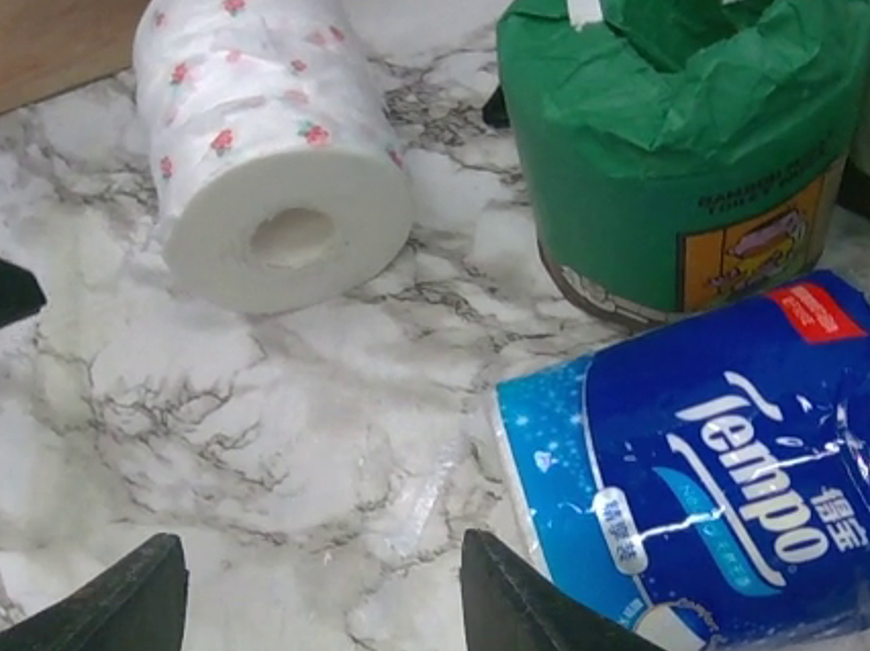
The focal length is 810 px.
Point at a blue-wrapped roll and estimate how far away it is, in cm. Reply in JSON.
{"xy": [736, 474], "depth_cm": 21.3}
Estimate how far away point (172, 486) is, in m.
0.404
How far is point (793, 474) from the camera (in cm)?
20.9
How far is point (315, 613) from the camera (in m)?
0.357
